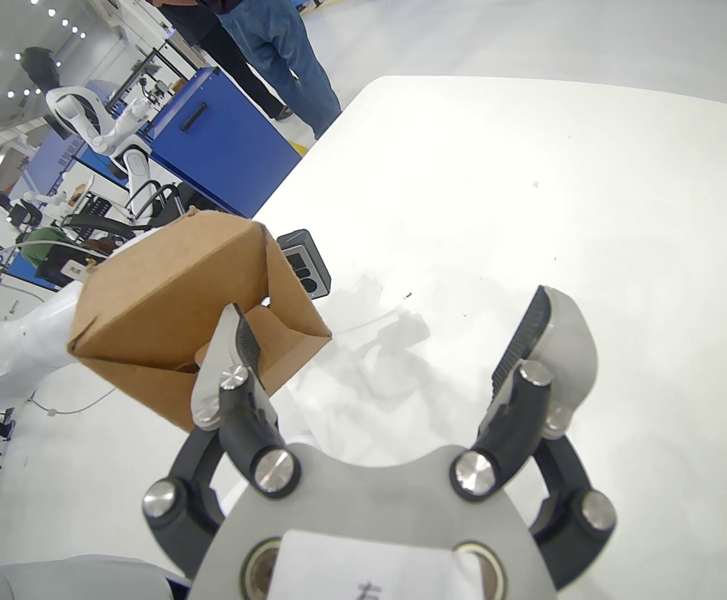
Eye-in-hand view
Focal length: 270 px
which is nearer, pixel (x=517, y=270) or pixel (x=611, y=555)
Use a full sentence. -> Between pixel (x=517, y=270) and pixel (x=611, y=555), the one more in the foreground is pixel (x=611, y=555).
Please tell me the depth of pixel (x=289, y=78) as seen from the camera. Use a full sentence. -> The range from the camera to pixel (x=289, y=78) is 140.4 cm.
Looking at this photo, what's the depth of pixel (x=496, y=430)? Use a full sentence. -> The depth at pixel (x=496, y=430) is 6.3 cm.
what is distance between pixel (x=517, y=270) and pixel (x=289, y=78)
Use a full sentence. -> As the crow flies, pixel (x=517, y=270) to pixel (x=289, y=78) is 166.3 cm.
What is the distance between the camera and pixel (x=423, y=445)? Use a full sentence. -> In camera coordinates, pixel (x=423, y=445) has a depth of 26.9 cm.
